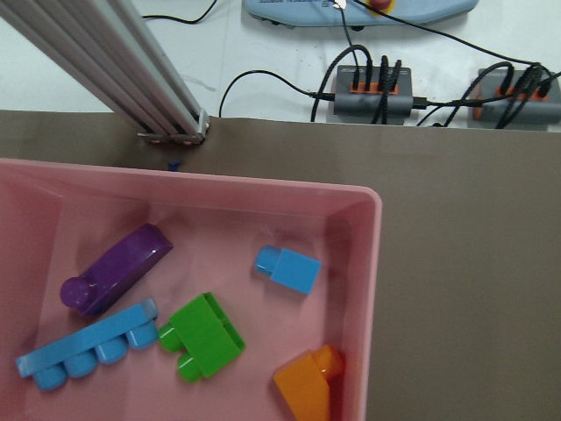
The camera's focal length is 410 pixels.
[request] Range to the point at [351, 39], in centimeters? Leave out the unit.
[reply] 54
[request] Let me know the depth of the point at [110, 275]. I need it in centimeters. Leave out the unit.
[reply] 37
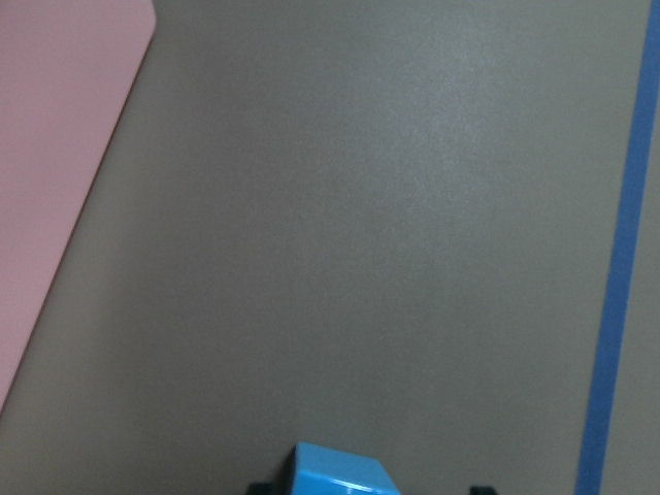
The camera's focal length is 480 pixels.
[request] Range to the point at [6, 201], in centimeters? Leave out the unit.
[reply] 18
[request] Let me know the depth of the point at [479, 133]. I need it in centimeters. Leave out the unit.
[reply] 20
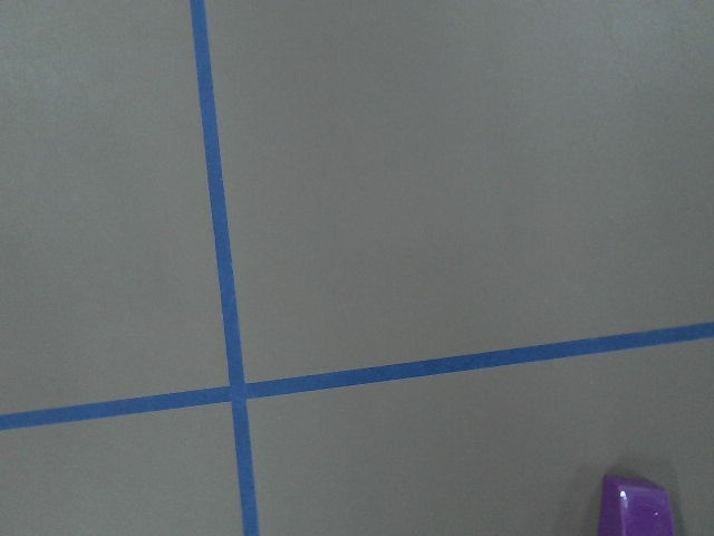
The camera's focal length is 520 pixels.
[request] Range to the point at [224, 18], in centimeters? Leave out the unit.
[reply] 36
[request] Let me know the depth of the point at [674, 229]. I need it in centimeters. Leave out the unit.
[reply] 34
